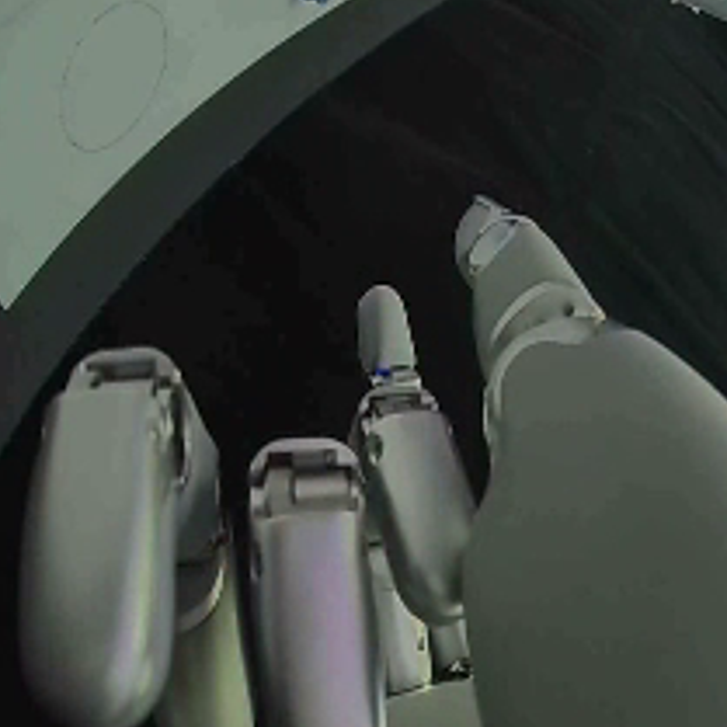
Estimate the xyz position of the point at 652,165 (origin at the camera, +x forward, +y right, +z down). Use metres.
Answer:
(1.086, 0.771, -0.465)

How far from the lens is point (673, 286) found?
0.92 metres

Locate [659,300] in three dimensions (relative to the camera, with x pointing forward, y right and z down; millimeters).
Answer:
(888, 643, -122)

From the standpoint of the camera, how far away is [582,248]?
86.7cm

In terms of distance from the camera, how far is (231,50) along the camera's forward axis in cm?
27.0

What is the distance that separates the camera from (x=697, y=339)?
88.2 centimetres

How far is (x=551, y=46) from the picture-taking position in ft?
3.75

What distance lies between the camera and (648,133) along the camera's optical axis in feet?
3.76

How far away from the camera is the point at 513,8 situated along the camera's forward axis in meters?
1.16

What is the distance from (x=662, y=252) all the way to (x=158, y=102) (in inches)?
43.01

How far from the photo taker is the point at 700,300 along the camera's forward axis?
36.75 inches

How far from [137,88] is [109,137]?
0.02 metres

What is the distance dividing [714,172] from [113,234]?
66.19 inches

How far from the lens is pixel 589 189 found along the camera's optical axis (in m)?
0.95

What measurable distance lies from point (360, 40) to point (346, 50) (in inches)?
0.85

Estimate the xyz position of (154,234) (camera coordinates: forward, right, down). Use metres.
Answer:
(0.317, -0.148, -0.071)

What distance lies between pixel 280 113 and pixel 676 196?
117.2 centimetres
